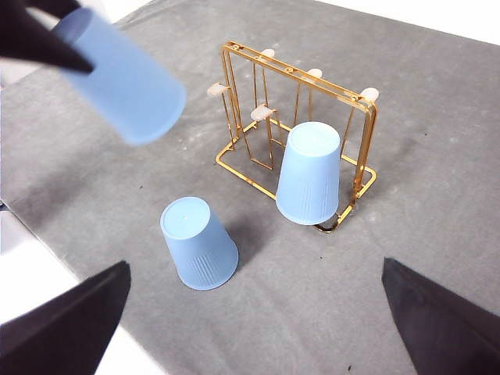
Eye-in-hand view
* **fingertip-to-cup at pixel (x=308, y=185) distance:** 0.271 meters.
